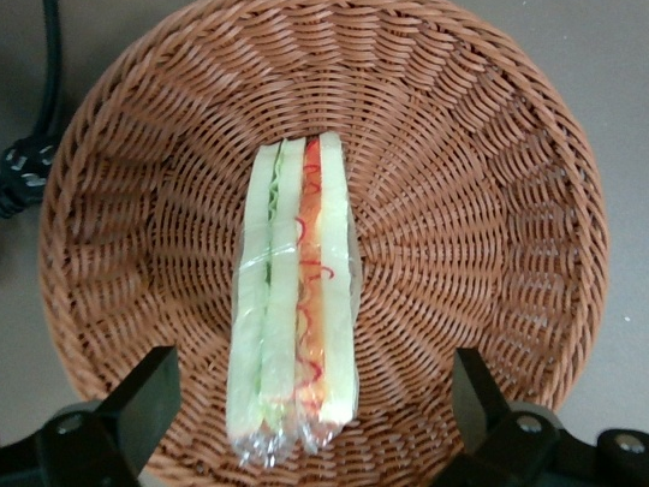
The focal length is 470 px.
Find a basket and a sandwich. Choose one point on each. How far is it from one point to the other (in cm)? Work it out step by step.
Basket: pixel (495, 150), depth: about 27.0 cm
Sandwich: pixel (293, 295), depth: about 19.4 cm
Offset in the image plane: about 12.8 cm
Depth offset = 27.0 - 19.4 = 7.6 cm
Total distance = sqrt(offset in the image plane^2 + depth offset^2) = sqrt(12.8^2 + 7.6^2) = 14.9 cm
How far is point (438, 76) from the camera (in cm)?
25.9
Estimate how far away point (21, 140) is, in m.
0.26
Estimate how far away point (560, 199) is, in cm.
24.7
